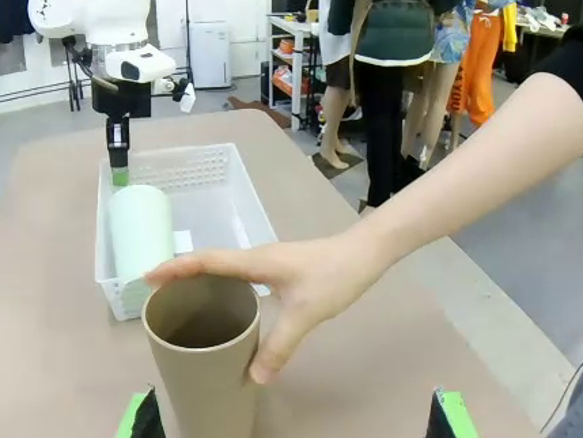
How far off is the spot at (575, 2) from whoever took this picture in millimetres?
About 4989 millimetres
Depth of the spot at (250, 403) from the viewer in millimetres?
About 379 millimetres
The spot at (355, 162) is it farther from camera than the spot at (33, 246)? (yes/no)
Yes
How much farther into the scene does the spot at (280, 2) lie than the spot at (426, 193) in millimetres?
About 3825 millimetres
